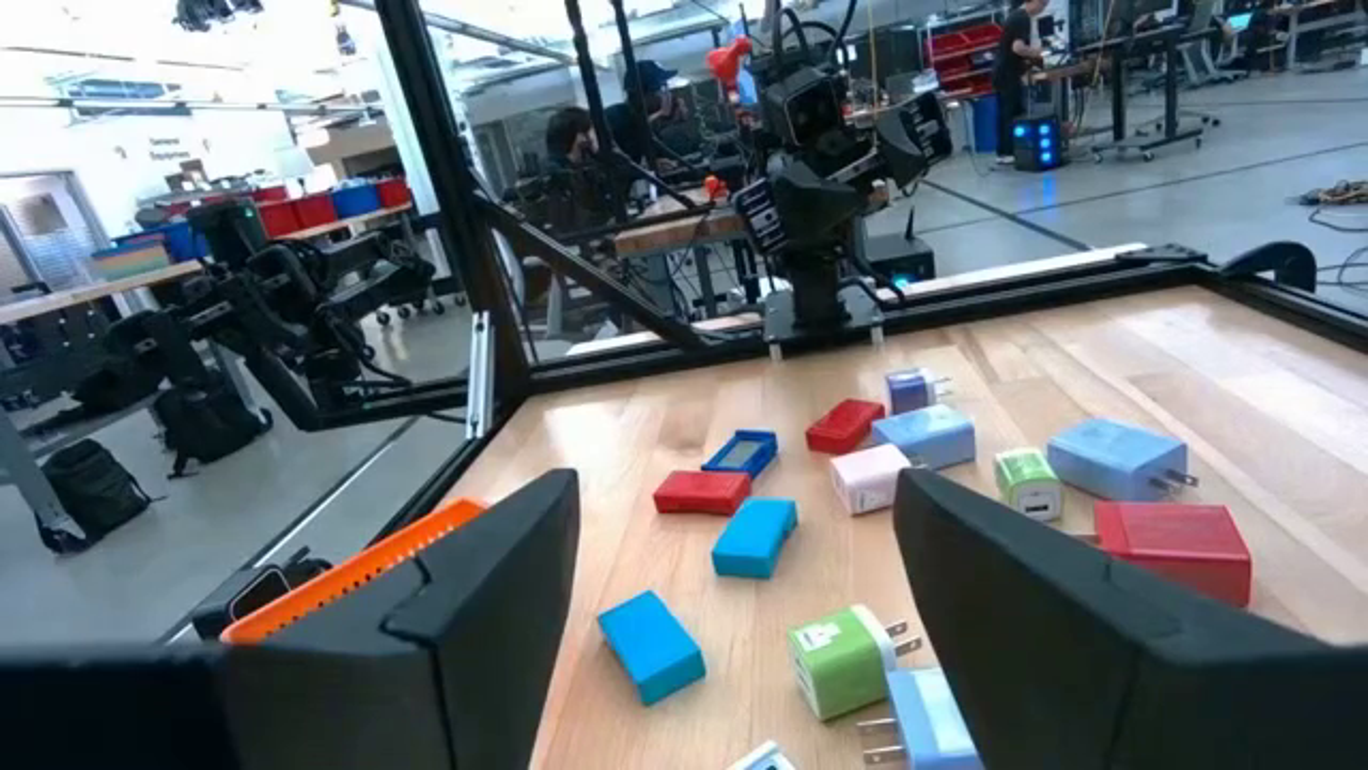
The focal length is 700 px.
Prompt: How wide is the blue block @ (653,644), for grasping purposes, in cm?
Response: I'd put it at 3.5cm.

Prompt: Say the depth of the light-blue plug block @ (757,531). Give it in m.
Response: About 0.419m.

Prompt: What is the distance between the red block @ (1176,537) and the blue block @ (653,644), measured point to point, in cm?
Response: Looks like 25.3cm.

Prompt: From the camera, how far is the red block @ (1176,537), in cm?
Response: 31.9cm from the camera.

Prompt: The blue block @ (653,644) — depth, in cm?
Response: It's roughly 34.7cm from the lens.

